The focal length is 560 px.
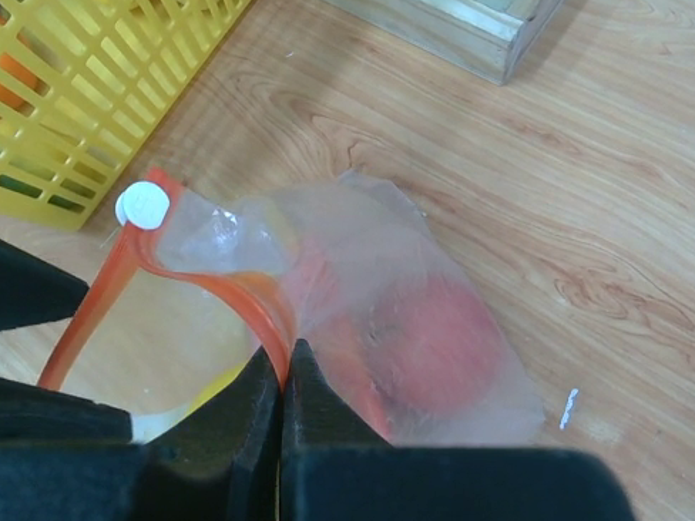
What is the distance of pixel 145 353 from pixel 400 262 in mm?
195

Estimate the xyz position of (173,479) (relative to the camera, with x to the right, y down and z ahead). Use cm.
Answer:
(-1.3, 1.6, 3.8)

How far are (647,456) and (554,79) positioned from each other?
0.825 feet

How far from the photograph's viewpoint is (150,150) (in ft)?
1.418

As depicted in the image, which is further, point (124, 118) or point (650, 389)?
point (124, 118)

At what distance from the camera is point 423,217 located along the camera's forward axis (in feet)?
1.264

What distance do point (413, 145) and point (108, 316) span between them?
25.7 centimetres

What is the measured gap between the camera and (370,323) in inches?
13.58

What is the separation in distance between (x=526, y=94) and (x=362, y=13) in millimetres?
135

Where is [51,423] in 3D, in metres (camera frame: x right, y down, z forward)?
(-0.082, 0.045, 0.146)

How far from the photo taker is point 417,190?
391 mm

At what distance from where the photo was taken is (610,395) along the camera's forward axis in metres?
0.341

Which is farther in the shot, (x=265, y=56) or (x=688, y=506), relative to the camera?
(x=265, y=56)

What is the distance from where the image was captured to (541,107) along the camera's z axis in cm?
39.2

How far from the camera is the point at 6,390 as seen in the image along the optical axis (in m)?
0.139

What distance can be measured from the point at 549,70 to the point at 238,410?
0.380 meters

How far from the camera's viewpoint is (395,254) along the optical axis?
1.203ft

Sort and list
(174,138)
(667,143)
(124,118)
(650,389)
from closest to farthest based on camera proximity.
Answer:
(650,389) < (667,143) < (124,118) < (174,138)

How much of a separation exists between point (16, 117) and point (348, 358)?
0.237 metres

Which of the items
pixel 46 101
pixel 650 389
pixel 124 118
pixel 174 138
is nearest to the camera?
pixel 46 101

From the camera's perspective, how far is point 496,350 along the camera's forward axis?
348 millimetres

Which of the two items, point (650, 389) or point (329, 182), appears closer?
point (650, 389)

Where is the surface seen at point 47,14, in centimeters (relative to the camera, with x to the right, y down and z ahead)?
(-15.7, -12.9, 28.2)
